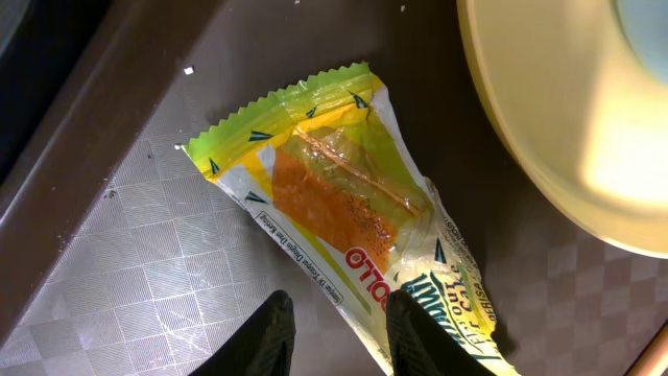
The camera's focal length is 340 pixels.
**Question:** camera to point (267, 57) distance pls
Use mm.
**Answer:** About 97 millimeters

**Question:** How far is point (53, 254) from me, looking through this camera, in mm?
**Answer:** About 100 millimeters

**Question:** Camera-to-point (407, 279) range, in mm?
**Answer:** About 102 millimeters

**Question:** Say the depth of point (124, 251). Use mm.
**Answer:** About 103 millimeters

**Question:** Camera-to-point (100, 331) range, in mm?
**Answer:** About 108 millimeters

**Question:** Tell me the distance from the camera to point (621, 40). Use mm.
**Answer:** About 106 millimeters

**Question:** i need the depth for point (353, 286)
Use mm.
**Answer:** About 100 millimeters

